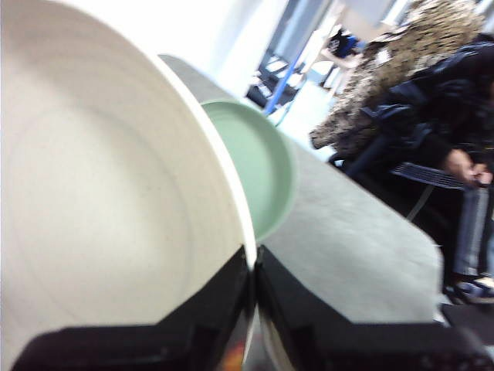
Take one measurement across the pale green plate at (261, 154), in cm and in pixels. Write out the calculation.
Physical size ≈ 16.0 cm
Edge pixels: (237, 102), (284, 217)
Size in pixels = √((284 − 237)² + (217 − 102)²) = 124 px
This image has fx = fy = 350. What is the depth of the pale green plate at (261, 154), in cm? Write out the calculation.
Distance from the camera = focal length × physical size / size in pixels = 350 × 16.0 / 124 = 45.2 cm
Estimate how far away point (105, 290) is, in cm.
16.6
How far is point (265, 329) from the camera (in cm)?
11.1
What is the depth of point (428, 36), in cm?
130.5
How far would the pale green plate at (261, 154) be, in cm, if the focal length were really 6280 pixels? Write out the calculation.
Distance from the camera = focal length × physical size / size in pixels = 6280 × 16.0 / 124 = 810.3 cm
